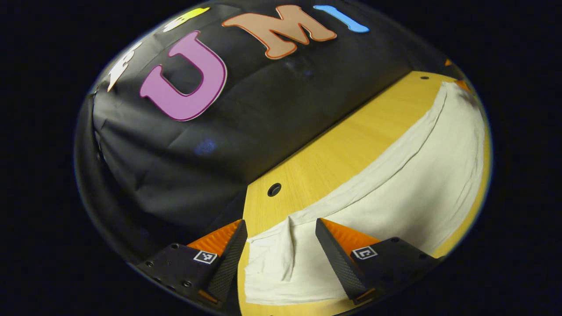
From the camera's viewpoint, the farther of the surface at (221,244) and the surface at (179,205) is the surface at (179,205).
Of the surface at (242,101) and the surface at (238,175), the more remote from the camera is the surface at (238,175).
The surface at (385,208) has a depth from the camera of 15.5 centimetres.
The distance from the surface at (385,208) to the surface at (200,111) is 54.1 centimetres.
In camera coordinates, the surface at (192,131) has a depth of 40.0 centimetres.
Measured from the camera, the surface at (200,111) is 37.7 centimetres away.
